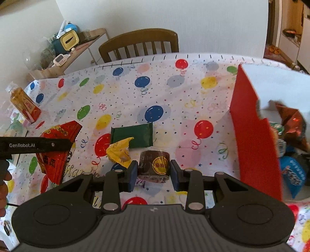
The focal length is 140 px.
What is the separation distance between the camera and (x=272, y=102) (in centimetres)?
21.1

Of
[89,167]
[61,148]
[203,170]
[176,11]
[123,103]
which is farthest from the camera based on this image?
[176,11]

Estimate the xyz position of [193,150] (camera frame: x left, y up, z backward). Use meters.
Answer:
(-0.065, -0.034, -0.230)

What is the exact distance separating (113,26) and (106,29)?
71 millimetres

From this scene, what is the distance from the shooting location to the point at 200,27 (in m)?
0.80

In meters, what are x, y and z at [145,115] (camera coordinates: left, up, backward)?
(0.017, 0.029, -0.298)

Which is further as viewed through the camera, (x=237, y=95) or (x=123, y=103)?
(x=123, y=103)

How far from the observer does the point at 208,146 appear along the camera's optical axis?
0.23 meters

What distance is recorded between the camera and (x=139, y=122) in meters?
0.29

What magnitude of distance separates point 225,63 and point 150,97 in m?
0.25

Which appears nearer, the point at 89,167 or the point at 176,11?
the point at 89,167

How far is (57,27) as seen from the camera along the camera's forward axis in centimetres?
73.7

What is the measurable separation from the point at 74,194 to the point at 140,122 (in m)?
0.24

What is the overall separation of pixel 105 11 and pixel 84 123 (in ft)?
3.22

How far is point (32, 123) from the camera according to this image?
41.1cm

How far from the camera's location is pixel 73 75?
51.2 centimetres

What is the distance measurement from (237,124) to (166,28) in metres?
0.96

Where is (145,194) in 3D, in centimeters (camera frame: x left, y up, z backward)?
(1.2, -9.8, -20.5)

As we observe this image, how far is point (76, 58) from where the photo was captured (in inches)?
25.94

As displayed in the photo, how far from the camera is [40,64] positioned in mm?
554

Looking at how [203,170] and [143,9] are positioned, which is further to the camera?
[143,9]

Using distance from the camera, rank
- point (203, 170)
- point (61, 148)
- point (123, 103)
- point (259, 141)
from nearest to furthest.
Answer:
point (259, 141)
point (61, 148)
point (203, 170)
point (123, 103)

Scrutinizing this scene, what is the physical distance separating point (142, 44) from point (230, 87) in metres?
0.60
